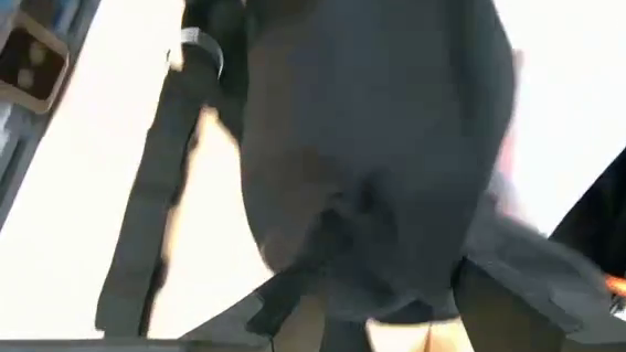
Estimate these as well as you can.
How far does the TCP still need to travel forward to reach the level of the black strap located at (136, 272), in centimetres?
10.9
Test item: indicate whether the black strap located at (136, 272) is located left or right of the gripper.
left
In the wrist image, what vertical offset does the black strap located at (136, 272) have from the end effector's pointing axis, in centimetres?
down 7.6
